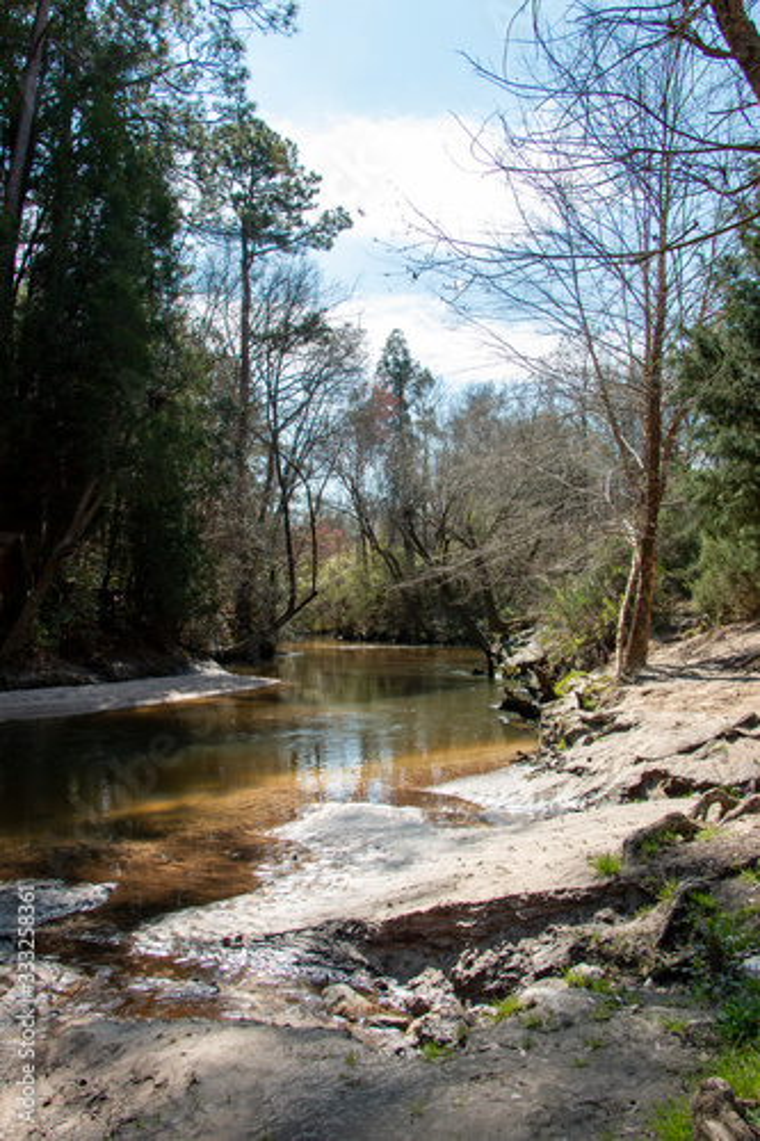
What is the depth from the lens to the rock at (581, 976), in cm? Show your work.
Edges: (566, 982), (600, 967)
Real size across the line of sight ~ 15.7 cm
Size in pixels = sqrt((600 - 566)**2 + (982 - 967)**2) = 37 px
Focal length ~ 760 px
Distance from the camera = focal length * real size / size in pixels = 760 * 15.7 / 37 = 322.5 cm
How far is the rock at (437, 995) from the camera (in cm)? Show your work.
Edges: (404, 1001), (460, 1001)
Real size across the line of sight ~ 25.5 cm
Size in pixels = 460 - 404 = 56 px
Distance from the camera = focal length * real size / size in pixels = 760 * 25.5 / 56 = 346.1 cm
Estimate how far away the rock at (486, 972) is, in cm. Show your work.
Edges: (450, 978), (531, 966)
Real size across the line of sight ~ 38.5 cm
Size in pixels = sqrt((531 - 450)**2 + (978 - 966)**2) = 82 px
Distance from the camera = focal length * real size / size in pixels = 760 * 38.5 / 82 = 356.8 cm
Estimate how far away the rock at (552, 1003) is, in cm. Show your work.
Edges: (517, 1003), (596, 1003)
Real size across the line of sight ~ 30.3 cm
Size in pixels = 596 - 517 = 79 px
Distance from the camera = focal length * real size / size in pixels = 760 * 30.3 / 79 = 291.5 cm
